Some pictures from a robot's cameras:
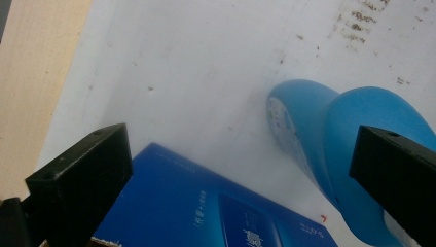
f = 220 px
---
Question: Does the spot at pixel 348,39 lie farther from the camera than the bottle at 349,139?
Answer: Yes.

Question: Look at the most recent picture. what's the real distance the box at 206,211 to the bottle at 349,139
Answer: 4.9 in.

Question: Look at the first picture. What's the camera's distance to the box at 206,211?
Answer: 7.3 in.

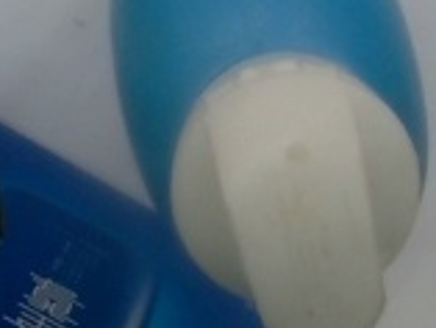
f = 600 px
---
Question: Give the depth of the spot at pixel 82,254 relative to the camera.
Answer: 8.6 in.

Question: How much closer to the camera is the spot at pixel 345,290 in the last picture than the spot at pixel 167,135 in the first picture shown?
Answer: 7.6 in.

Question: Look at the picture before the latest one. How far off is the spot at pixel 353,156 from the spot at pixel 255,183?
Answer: 7.9 in.

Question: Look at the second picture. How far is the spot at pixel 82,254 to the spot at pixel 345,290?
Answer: 6.3 in.

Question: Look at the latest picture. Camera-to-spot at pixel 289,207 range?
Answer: 2.8 in.

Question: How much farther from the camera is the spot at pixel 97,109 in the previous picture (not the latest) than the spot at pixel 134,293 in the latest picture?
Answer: 1.6 in.

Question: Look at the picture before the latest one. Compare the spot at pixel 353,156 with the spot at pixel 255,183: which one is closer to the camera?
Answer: The spot at pixel 353,156.

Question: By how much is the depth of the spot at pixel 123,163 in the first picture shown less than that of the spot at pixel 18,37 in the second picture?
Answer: 6.6 in.

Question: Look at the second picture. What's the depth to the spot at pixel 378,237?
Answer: 3.0 in.

